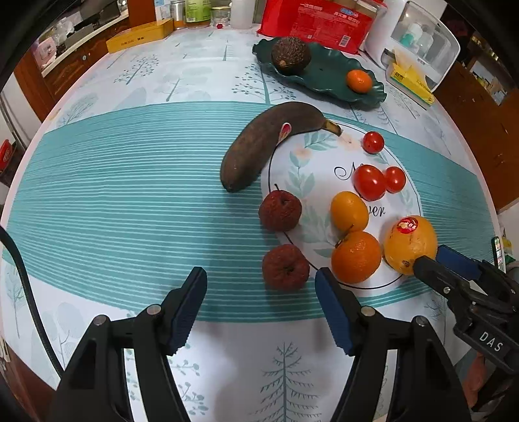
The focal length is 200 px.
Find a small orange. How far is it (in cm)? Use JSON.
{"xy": [359, 81], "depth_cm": 23.1}
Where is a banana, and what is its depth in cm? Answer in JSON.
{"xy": [249, 153], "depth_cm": 14.9}
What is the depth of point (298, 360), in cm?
12.1
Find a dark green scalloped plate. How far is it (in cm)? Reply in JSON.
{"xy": [328, 68], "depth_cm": 27.2}
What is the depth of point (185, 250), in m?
0.142
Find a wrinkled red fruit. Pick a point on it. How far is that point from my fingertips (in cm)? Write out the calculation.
Where the fingertips would meet: pixel (257, 272), depth ≈ 13.1 cm
Wrinkled red fruit: pixel (285, 268), depth ≈ 12.0 cm
Forward = object depth - fingertip depth = 12.0 - 13.1 = -1.1 cm
Right of the fingertips ≈ 1.7 cm
Down from the fingertips ≈ -0.5 cm
Total distance = √(forward² + right² + down²) = √((-1.1)² + 1.7² + (-0.5)²) = 2.1 cm
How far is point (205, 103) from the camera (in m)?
0.203
